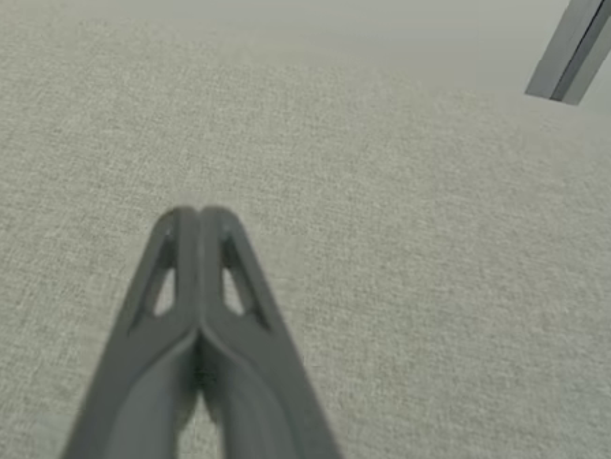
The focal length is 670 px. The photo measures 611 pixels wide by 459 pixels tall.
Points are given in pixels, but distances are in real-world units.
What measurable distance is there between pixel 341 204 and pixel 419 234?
0.034 meters

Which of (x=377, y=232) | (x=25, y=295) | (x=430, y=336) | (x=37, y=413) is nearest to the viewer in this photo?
(x=37, y=413)

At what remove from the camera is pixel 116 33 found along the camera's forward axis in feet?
1.298

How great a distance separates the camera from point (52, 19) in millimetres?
395

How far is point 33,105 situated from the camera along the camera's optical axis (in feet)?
0.974

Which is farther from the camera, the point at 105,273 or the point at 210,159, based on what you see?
the point at 210,159

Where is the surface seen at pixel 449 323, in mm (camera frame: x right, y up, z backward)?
(50, -33, -249)

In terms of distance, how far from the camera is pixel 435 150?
347 millimetres

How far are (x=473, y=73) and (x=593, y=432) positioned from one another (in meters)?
0.592

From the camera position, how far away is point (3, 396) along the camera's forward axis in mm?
183

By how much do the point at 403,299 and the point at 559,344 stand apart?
0.186ft

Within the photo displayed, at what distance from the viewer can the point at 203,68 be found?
0.374m

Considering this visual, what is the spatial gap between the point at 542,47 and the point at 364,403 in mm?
625

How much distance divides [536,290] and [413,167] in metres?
0.083

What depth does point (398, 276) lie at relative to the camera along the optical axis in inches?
10.28

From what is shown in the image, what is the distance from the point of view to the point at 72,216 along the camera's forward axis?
0.243 metres

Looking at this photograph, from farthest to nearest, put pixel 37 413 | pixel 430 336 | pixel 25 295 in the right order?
pixel 430 336 > pixel 25 295 > pixel 37 413

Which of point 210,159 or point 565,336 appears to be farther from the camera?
point 210,159

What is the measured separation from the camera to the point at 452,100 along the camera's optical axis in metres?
0.414

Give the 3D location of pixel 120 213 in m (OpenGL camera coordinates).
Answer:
(-0.070, 0.006, -0.250)

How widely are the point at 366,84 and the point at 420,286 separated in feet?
0.591

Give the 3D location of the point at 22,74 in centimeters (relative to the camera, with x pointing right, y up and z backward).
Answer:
(-14.2, 7.8, -31.9)

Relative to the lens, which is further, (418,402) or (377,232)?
(377,232)
